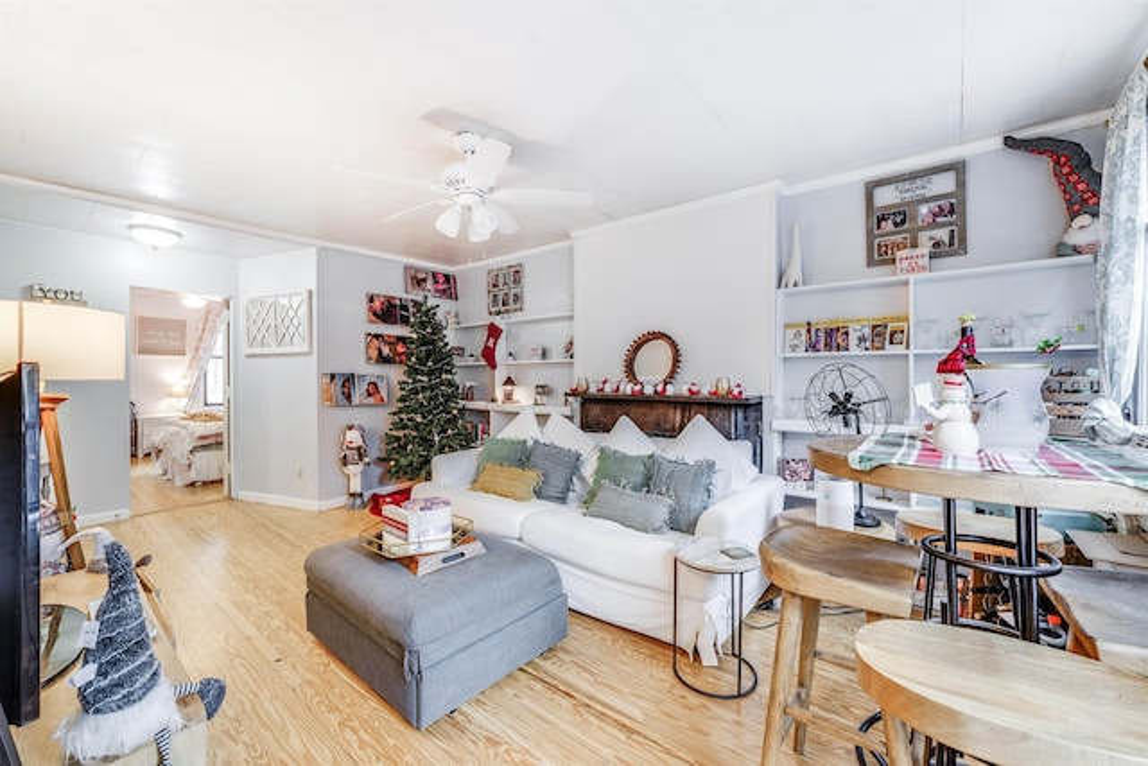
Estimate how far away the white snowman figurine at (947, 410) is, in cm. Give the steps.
Edge pixels: (942, 374), (960, 457)
Physical span ≈ 17.4 cm
Span in pixels = √((960 − 942)² + (457 − 374)²) = 85 px
Focal length ≈ 490 px
Distance from the camera = focal length × physical span ÷ span in pixels = 490 × 17.4 ÷ 85 = 100.3 cm
